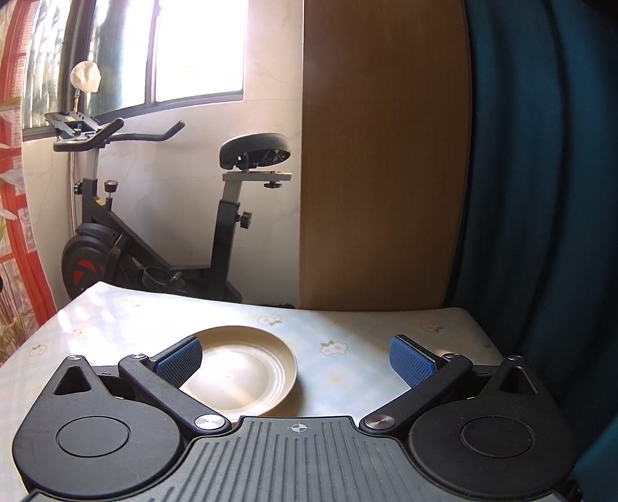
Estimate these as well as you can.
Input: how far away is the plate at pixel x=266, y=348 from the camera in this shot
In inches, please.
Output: 17.3 inches.
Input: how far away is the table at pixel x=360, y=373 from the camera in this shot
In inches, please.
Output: 15.9 inches.
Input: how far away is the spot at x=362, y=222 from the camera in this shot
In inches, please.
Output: 20.4 inches.
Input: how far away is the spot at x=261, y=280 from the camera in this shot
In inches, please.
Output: 50.4 inches.
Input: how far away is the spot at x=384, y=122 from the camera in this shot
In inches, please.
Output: 17.2 inches.
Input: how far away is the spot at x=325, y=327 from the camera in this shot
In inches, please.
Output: 20.2 inches.
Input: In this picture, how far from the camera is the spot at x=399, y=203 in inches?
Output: Estimated at 19.5 inches.
